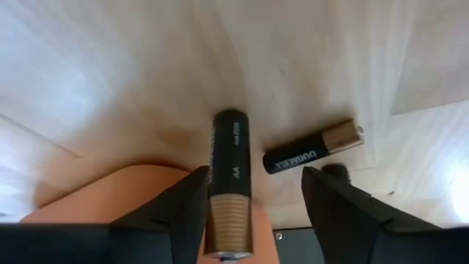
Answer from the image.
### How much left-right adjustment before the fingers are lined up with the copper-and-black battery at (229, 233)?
0.012 meters left

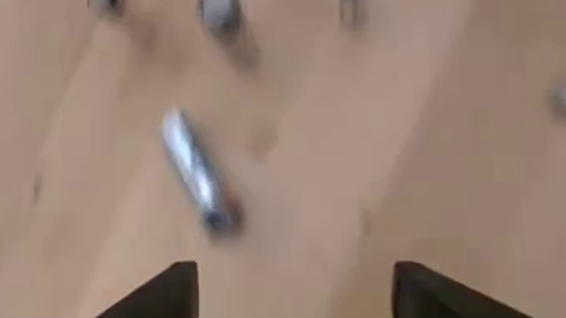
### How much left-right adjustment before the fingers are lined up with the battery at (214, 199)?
0.027 meters left

